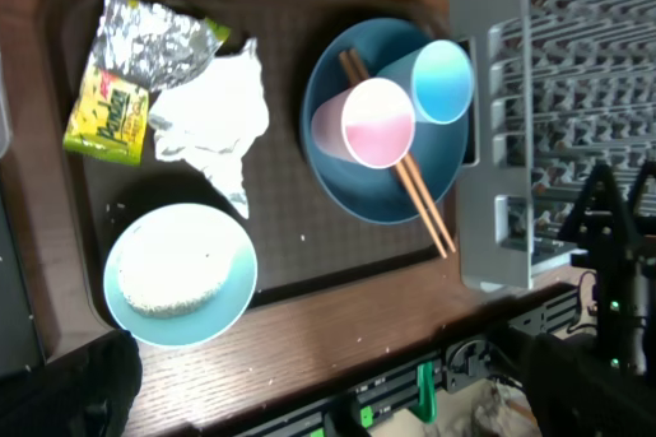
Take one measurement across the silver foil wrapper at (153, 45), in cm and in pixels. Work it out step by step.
Actual span ≈ 6.6 cm
Opposite edges: (139, 84), (167, 9)
Span in pixels = √((167 - 139)² + (84 - 9)²) = 80 px
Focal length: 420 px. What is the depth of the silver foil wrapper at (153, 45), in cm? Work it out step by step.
Depth = focal length × actual span / span in pixels = 420 × 6.6 / 80 = 34.6 cm
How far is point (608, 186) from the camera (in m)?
0.38
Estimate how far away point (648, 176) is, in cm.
43.7
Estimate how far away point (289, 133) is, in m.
0.41
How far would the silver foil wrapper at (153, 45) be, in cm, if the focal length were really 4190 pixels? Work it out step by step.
Depth = focal length × actual span / span in pixels = 4190 × 6.6 / 80 = 345.7 cm
